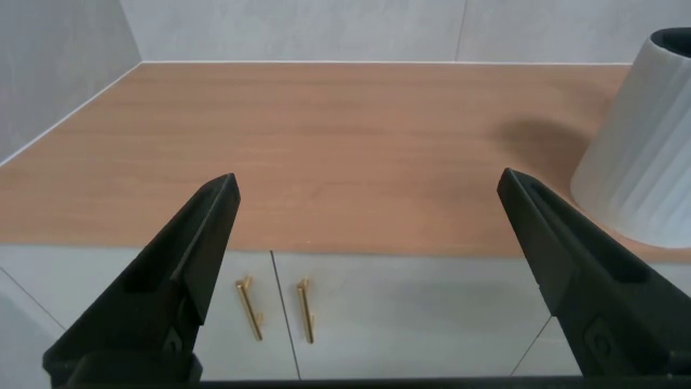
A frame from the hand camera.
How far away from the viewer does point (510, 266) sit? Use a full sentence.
Point (510, 266) has a depth from the camera of 0.419 meters.

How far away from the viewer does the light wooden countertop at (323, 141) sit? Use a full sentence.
The light wooden countertop at (323, 141) has a depth from the camera of 0.573 meters.

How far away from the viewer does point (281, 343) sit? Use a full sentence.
Point (281, 343) has a depth from the camera of 0.617 meters.

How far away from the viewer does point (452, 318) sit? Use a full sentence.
Point (452, 318) has a depth from the camera of 0.525 meters.

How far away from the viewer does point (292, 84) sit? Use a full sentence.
Point (292, 84) has a depth from the camera of 0.753 meters.

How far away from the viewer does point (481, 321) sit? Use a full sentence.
Point (481, 321) has a depth from the camera of 0.530 meters.

